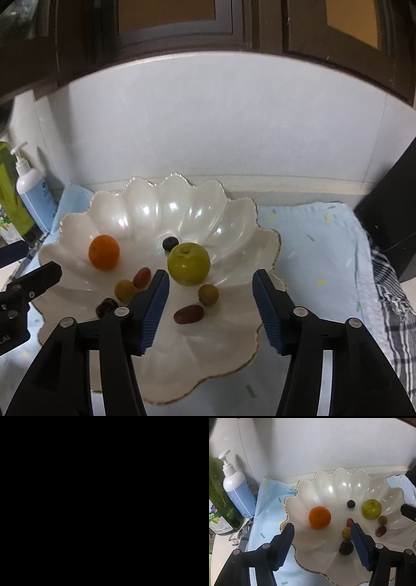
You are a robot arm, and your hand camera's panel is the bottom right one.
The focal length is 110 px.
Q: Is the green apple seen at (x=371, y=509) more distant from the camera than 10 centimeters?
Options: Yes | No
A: Yes
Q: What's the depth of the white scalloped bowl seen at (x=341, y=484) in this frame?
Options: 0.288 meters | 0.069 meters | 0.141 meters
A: 0.288 meters
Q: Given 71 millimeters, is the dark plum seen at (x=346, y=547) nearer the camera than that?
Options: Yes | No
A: No
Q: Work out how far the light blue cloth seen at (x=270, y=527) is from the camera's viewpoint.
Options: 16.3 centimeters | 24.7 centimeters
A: 24.7 centimeters
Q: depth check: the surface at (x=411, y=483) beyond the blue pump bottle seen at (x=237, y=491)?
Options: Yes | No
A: Yes
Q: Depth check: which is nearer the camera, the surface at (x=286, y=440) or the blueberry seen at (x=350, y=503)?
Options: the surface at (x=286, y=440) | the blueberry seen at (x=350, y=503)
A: the surface at (x=286, y=440)
